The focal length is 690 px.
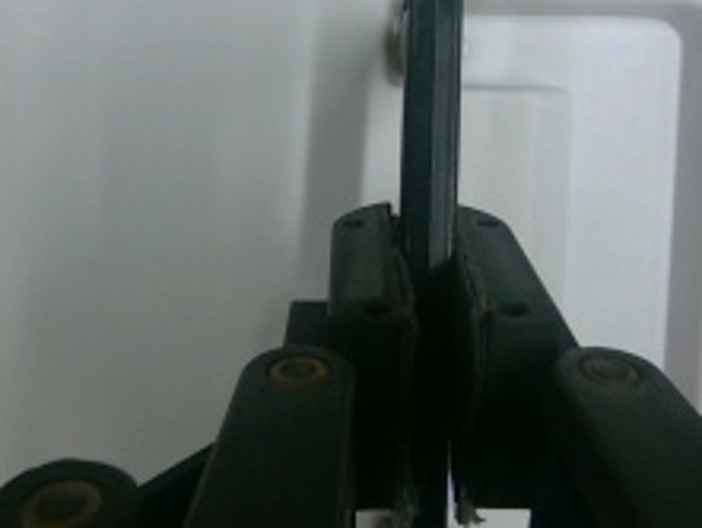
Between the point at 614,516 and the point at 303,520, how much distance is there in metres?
0.03

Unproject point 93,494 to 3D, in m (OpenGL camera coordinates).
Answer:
(-0.023, -0.020, -0.062)

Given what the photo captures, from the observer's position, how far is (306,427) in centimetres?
6.7

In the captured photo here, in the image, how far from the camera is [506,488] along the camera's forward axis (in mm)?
82

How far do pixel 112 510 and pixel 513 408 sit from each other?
44mm

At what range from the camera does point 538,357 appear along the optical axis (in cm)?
7.9

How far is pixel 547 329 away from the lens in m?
0.08

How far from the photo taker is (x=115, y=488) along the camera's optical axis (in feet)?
0.20

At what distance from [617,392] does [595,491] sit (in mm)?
13

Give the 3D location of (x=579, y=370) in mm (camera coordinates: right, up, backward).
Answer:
(25, -11, -75)

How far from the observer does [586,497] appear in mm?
63

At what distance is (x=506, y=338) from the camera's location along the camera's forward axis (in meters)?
0.08

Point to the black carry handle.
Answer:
(430, 100)

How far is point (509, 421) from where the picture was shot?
3.15 inches
